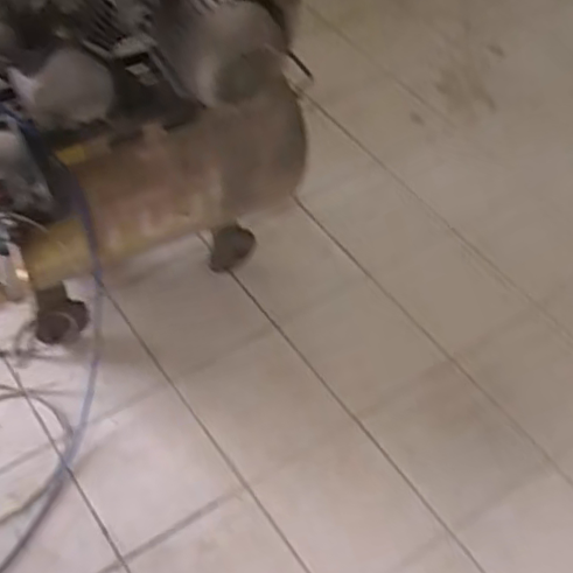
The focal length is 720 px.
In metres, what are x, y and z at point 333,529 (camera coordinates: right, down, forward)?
(0.087, 0.490, 1.448)

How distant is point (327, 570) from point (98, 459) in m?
0.513

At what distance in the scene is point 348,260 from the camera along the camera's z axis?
6.275 ft

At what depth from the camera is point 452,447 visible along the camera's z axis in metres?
1.603

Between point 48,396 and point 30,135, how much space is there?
22.34 inches

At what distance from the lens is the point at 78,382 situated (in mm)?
1532

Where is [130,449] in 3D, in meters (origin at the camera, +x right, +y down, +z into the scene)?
(-0.335, 0.348, 1.473)

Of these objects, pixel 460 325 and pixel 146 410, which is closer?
pixel 146 410

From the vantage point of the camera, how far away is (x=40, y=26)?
1111 mm

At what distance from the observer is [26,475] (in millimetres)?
1405

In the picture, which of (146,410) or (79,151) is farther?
(146,410)

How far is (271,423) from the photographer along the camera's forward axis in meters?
1.553

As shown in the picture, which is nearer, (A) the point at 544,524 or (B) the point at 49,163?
(B) the point at 49,163

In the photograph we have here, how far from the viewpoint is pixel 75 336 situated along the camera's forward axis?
5.192ft

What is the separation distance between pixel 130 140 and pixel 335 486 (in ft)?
2.662

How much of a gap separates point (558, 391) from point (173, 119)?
1055 mm

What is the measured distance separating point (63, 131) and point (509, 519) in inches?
46.07

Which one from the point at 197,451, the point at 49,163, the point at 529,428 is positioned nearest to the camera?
the point at 49,163

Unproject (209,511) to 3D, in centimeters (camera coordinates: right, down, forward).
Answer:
(-16.0, 45.8, 142.3)

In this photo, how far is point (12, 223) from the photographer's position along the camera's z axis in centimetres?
113.6

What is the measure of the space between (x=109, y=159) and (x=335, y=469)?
783mm

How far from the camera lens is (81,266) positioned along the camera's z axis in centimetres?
140.2

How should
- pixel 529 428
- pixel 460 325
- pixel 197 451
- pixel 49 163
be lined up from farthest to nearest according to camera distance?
pixel 460 325 → pixel 529 428 → pixel 197 451 → pixel 49 163
